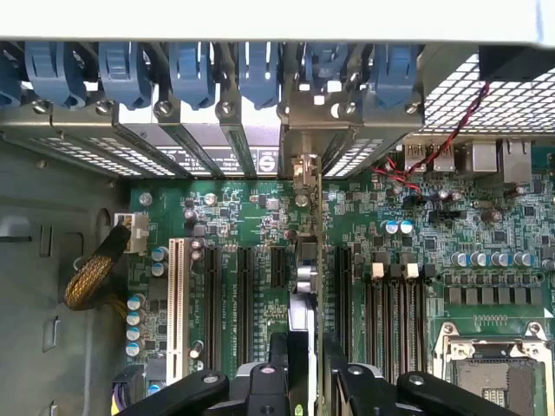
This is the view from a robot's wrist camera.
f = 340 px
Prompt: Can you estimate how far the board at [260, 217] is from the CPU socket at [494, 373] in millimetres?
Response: 178 millimeters.

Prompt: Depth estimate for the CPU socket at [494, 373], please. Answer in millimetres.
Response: 212 millimeters.

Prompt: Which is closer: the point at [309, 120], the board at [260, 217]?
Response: The point at [309, 120].

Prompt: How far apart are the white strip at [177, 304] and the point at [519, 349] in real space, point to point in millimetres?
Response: 217 millimeters.

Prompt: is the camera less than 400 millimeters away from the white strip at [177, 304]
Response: Yes.

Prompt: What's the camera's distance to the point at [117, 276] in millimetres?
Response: 206 millimeters.

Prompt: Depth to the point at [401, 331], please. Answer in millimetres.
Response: 213 millimeters.

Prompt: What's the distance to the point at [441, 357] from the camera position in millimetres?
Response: 212 millimeters.

